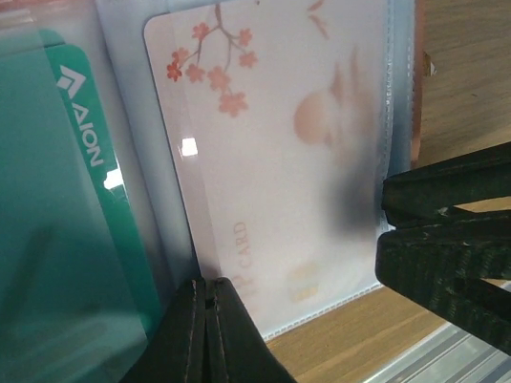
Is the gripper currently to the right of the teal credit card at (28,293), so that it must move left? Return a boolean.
True
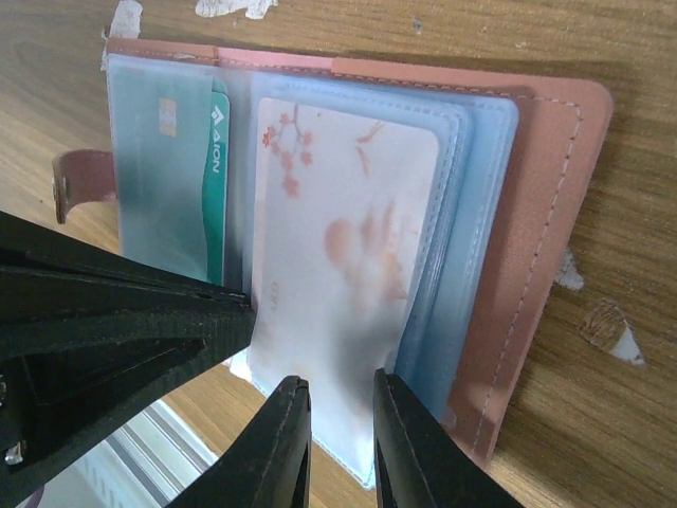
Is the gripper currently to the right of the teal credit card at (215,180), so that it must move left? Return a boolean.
True
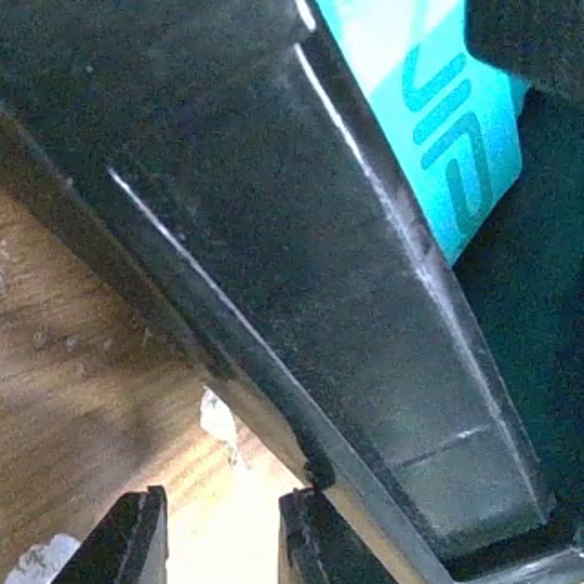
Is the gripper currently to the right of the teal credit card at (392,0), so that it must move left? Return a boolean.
False
